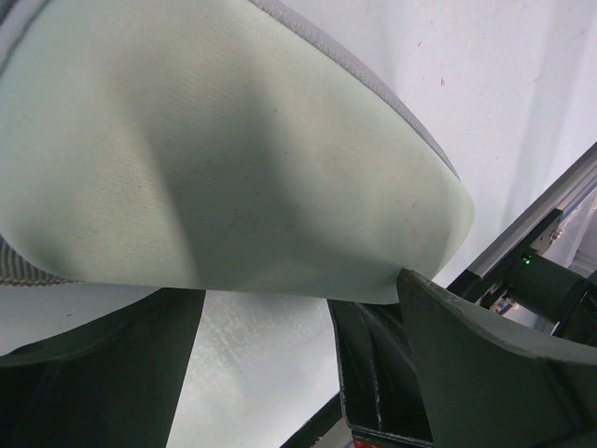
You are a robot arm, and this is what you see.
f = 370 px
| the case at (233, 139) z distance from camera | 9.8 centimeters. |
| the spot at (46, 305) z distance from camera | 11.8 centimeters. |
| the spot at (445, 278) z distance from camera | 33.4 centimeters. |
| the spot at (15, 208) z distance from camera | 7.9 centimeters. |
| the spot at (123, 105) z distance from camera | 8.1 centimeters. |
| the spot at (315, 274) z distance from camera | 13.5 centimeters. |
